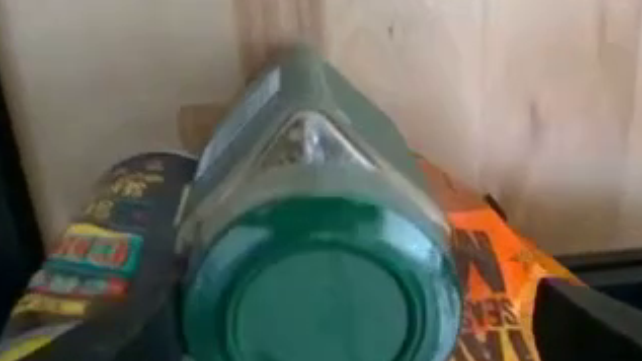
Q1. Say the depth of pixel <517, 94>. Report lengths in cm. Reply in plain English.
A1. That's 20.0 cm.

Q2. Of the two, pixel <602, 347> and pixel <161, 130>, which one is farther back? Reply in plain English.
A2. Pixel <161, 130>, it's more distant.

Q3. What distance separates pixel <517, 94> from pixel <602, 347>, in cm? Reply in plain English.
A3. Best guess: 12.2 cm.

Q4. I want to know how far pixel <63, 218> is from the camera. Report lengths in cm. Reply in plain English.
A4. It's 20.9 cm away.

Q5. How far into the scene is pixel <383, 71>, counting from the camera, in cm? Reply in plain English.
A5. Estimated at 19.6 cm.

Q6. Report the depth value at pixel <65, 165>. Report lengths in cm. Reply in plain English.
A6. Depth: 20.2 cm.

